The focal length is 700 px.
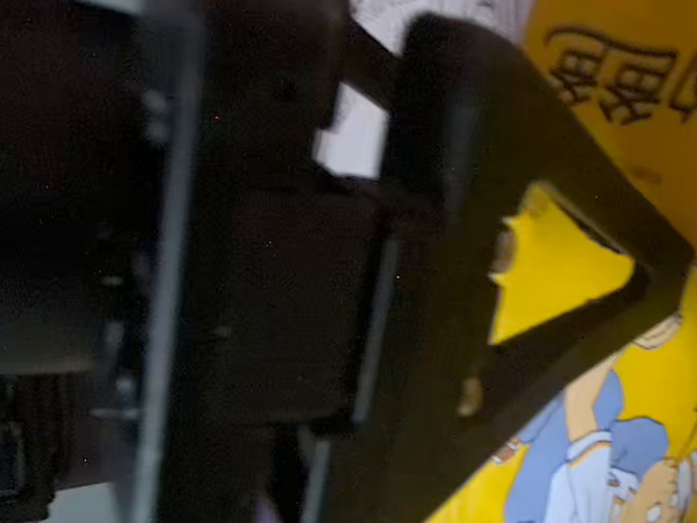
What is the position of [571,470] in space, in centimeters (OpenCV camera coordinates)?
(5.3, 4.7, 16.0)

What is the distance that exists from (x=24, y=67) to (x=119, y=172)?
0.043 feet

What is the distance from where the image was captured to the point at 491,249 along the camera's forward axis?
0.10 m

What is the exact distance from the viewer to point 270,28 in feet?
0.27

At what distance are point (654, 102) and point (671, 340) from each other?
1.95 inches

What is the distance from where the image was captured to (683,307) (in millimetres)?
135

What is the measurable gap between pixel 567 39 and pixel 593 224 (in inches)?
2.78

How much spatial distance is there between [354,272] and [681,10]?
0.334 feet

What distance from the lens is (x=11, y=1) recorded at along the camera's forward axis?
9.6 cm

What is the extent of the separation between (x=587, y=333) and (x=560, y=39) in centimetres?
7.7

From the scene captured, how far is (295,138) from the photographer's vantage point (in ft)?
0.28

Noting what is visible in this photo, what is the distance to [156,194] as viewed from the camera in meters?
0.09

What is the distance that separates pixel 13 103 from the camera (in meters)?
0.09

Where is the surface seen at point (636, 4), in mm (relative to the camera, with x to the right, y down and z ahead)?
(64, -54, 149)

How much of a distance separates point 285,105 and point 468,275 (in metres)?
0.03

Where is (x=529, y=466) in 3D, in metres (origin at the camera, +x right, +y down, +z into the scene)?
(0.045, 0.049, 0.172)

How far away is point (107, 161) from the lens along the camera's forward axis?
9.4cm

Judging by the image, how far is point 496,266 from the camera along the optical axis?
3.80 inches
